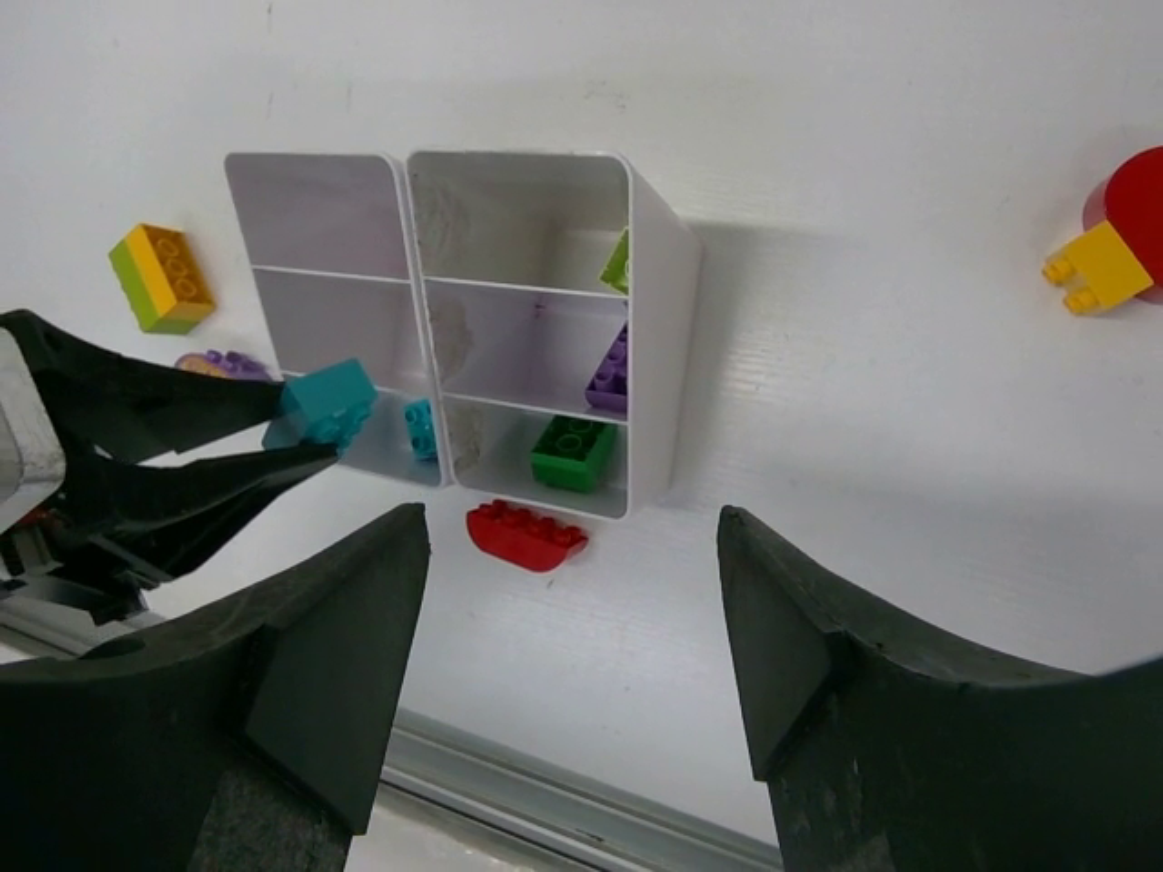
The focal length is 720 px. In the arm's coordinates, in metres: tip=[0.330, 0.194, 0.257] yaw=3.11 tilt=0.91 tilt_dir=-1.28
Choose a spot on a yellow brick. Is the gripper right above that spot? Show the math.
Yellow brick: at (1096, 267)
Spot straight below the gripper: (758, 457)
Gap right in the picture ~ 0.140 m
Gap up in the picture ~ 0.082 m
Picture right, in the arm's axes = (cos(yaw), sin(yaw)) = (cos(3.11), sin(3.11)) = (-1.000, 0.032)
Picture up, in the arm's axes = (-sin(yaw), cos(yaw)) = (-0.032, -1.000)
Move = gap right * picture right + gap up * picture up = 0.140 * (-1.000, 0.032) + 0.082 * (-0.032, -1.000) = (-0.143, -0.078) m
New position = tip + move = (0.330, 0.194) + (-0.143, -0.078) = (0.187, 0.116) m
Distance to move = sqrt((-0.143)**2 + (-0.078)**2) = 0.163 m
Lined up (within 0.02 m)? 0.163 >= 0.02, so no
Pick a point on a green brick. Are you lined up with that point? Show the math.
Green brick: at (571, 453)
Spot straight below the gripper: (758, 457)
Gap right in the picture ~ -0.089 m
Gap up in the picture ~ 0.001 m
Picture right, in the arm's axes = (cos(yaw), sin(yaw)) = (cos(3.11), sin(3.11)) = (-1.000, 0.032)
Picture up, in the arm's axes = (-sin(yaw), cos(yaw)) = (-0.032, -1.000)
Move = gap right * picture right + gap up * picture up = -0.089 * (-1.000, 0.032) + 0.001 * (-0.032, -1.000) = (0.089, -0.004) m
New position = tip + move = (0.330, 0.194) + (0.089, -0.004) = (0.419, 0.190) m
Distance to move = sqrt(0.089**2 + (-0.004)**2) = 0.089 m
Lined up (within 0.02 m)? 0.089 >= 0.02, so no
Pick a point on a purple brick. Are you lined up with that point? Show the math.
Purple brick: at (607, 389)
Spot straight below the gripper: (758, 457)
Gap right in the picture ~ -0.062 m
Gap up in the picture ~ 0.033 m
Picture right, in the arm's axes = (cos(yaw), sin(yaw)) = (cos(3.11), sin(3.11)) = (-1.000, 0.032)
Picture up, in the arm's axes = (-sin(yaw), cos(yaw)) = (-0.032, -1.000)
Move = gap right * picture right + gap up * picture up = -0.062 * (-1.000, 0.032) + 0.033 * (-0.032, -1.000) = (0.061, -0.035) m
New position = tip + move = (0.330, 0.194) + (0.061, -0.035) = (0.391, 0.159) m
Distance to move = sqrt(0.061**2 + (-0.035)**2) = 0.070 m
Lined up (within 0.02 m)? 0.070 >= 0.02, so no
